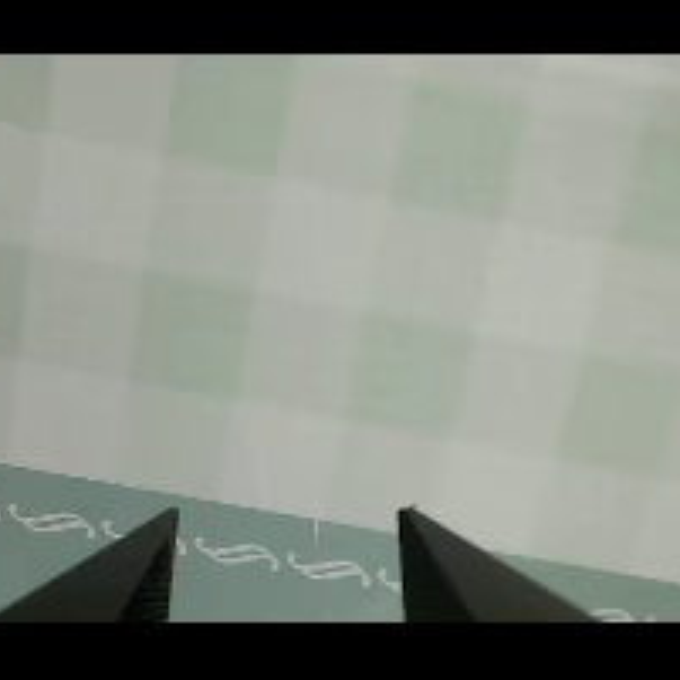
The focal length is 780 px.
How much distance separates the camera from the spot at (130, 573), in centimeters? 14.9 cm, roughly.
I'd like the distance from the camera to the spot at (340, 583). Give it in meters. Estimated at 0.300 m.
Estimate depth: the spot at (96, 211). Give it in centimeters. I'd say 27.8 cm.
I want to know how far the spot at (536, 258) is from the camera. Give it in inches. I'd estimate 11.5 in.
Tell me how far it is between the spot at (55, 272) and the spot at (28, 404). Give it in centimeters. Around 5.1 cm.
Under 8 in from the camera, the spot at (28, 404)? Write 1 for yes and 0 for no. 0
